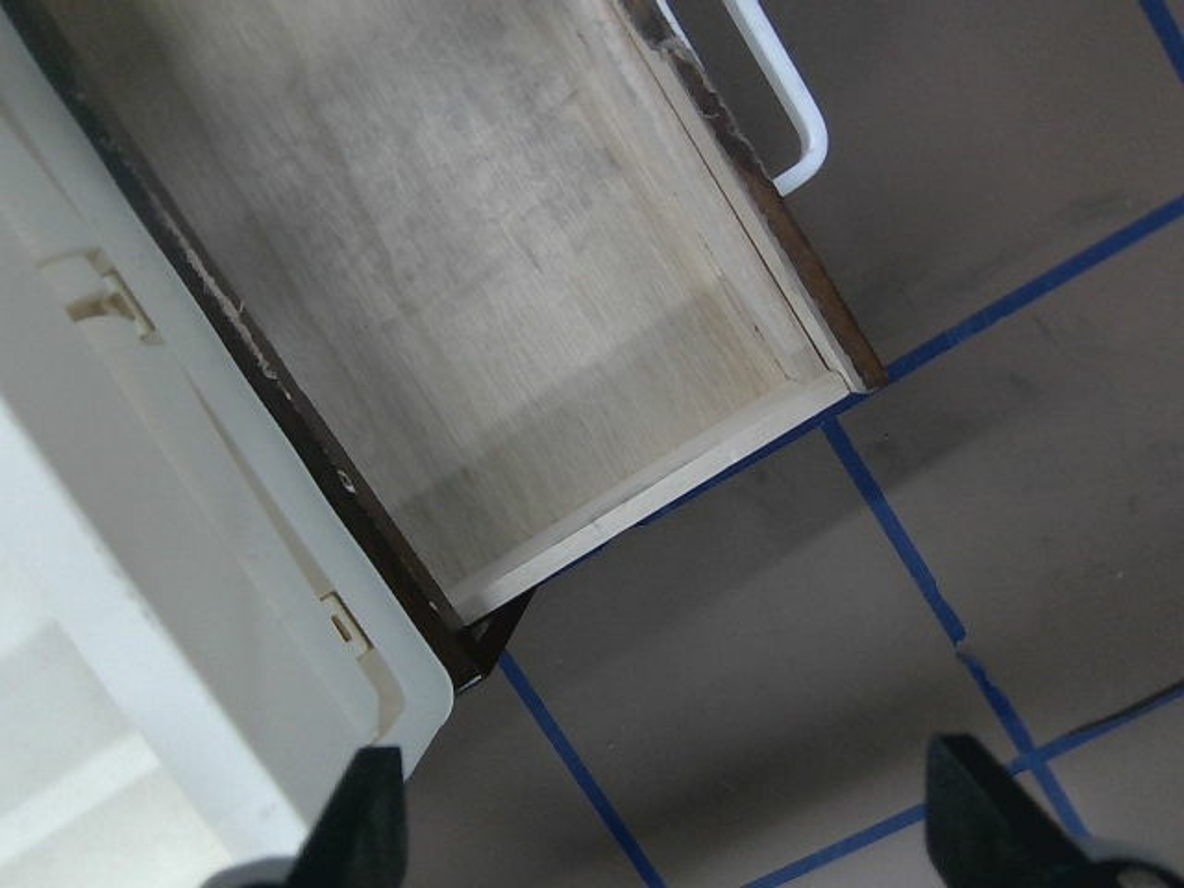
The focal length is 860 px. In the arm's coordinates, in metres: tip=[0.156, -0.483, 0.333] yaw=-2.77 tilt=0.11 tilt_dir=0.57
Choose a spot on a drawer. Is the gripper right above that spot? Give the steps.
Drawer: at (483, 239)
Going straight down, the gripper lands at: (683, 473)
Error right in the image ≈ -0.083 m
Error up in the image ≈ 0.121 m
Image right, in the arm's axes = (cos(yaw), sin(yaw)) = (cos(-2.77), sin(-2.77)) = (-0.932, -0.363)
Image up, in the arm's axes = (-sin(yaw), cos(yaw)) = (0.363, -0.932)
Move = error right × image right + error up × image up = -0.083 × (-0.932, -0.363) + 0.121 × (0.363, -0.932) = (0.121, -0.083) m
Goal = tip + move = (0.156, -0.483) + (0.121, -0.083) = (0.277, -0.566) m
Length of the move = √(0.121² + (-0.083)²) = 0.147 m
Lined up (within 0.02 m)? 0.147 ≥ 0.02, so no
